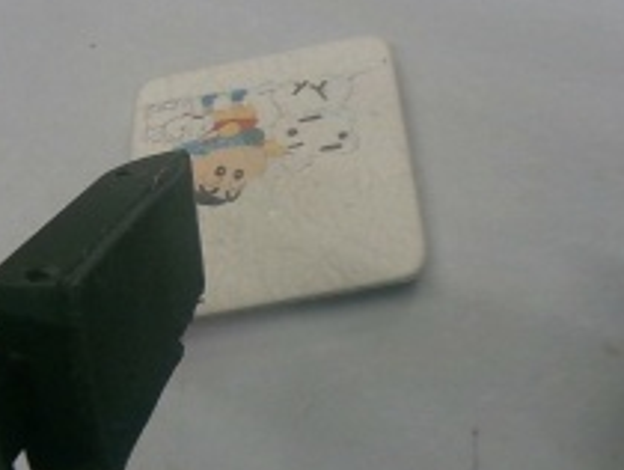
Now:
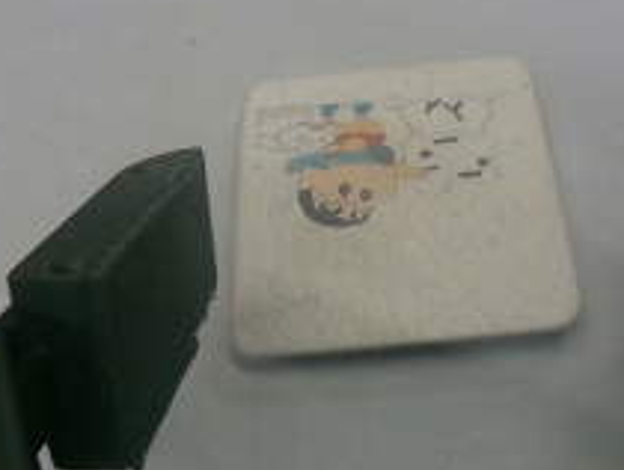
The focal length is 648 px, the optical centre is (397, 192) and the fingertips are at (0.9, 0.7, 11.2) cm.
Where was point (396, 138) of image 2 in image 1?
[267, 120]
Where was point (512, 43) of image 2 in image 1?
[379, 21]
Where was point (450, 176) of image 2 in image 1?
[313, 151]
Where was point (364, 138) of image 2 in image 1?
[238, 123]
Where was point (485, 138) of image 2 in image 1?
[346, 113]
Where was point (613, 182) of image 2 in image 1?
[466, 143]
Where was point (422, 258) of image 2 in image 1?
[286, 226]
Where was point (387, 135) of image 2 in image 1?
[259, 118]
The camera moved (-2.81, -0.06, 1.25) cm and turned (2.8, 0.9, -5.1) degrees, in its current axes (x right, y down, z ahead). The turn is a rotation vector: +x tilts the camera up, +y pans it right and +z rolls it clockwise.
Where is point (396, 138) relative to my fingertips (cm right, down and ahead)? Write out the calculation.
In image 1: (267, 120)
Lens distortion: small
With the camera's turn undone = (267, 120) rotated by (-2.8, -0.9, 5.1) degrees = (263, 140)
Shift in x = 263 - 396 = -133 px
Pixels from centre = 263 - 397 = -134 px
Depth = (focal length × move right - pixels from centre × move ahead) / shift = (648 × (-2.81) - (-134) × 1.25) / (-133) = (-1820.88 - (-167.5)) / (-133) = -1653.38 / (-133) = 12.4 cm
Right of the camera = (x - centre x) × depth / focal length = (396 - 397) × 12.4 / 648 = 0.0 cm
Down from the camera = (y - centre y) × depth / focal length = (138 - 192) × 12.4 / 648 = -1.0 cm
From the fingertips = (right, down, depth) - fingertips = (0.0, -1.0, 12.4) - (0.9, 0.7, 11.2) = (-0.9, -1.7, 1.2) cm
Would closing now pinch that exact spot? no
